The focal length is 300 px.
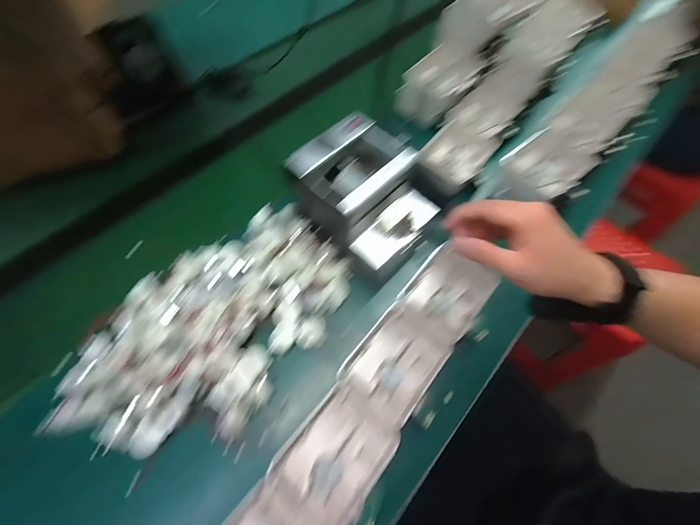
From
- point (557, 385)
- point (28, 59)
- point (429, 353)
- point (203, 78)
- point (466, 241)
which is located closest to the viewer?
point (466, 241)

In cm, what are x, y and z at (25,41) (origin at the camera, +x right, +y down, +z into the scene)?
(-50.3, -34.2, 47.0)

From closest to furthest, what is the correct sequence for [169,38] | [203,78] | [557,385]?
[169,38] < [203,78] < [557,385]

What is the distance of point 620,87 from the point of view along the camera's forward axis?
2.036 feet

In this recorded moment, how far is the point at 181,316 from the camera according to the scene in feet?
1.291

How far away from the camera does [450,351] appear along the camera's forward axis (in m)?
0.393

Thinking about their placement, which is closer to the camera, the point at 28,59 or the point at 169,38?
the point at 28,59

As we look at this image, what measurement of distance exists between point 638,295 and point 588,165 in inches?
13.10

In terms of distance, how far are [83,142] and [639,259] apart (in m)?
1.308

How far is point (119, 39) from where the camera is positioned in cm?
53.3

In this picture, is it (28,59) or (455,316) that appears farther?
(28,59)

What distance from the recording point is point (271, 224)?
0.488 meters

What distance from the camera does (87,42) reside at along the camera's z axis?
1.688 ft

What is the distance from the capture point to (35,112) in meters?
0.540

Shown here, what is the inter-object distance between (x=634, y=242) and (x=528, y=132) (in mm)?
431

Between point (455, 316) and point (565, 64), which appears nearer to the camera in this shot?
point (455, 316)

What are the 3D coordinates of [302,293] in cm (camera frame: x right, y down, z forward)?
(-6.8, 4.5, 43.8)

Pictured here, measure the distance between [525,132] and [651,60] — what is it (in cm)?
33.4

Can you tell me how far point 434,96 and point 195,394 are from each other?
0.633m

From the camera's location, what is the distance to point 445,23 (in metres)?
0.586

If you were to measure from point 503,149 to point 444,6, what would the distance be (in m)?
0.306

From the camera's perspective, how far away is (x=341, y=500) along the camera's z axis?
1.102ft

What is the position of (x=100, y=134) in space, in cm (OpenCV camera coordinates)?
(-49.1, -25.1, 59.7)
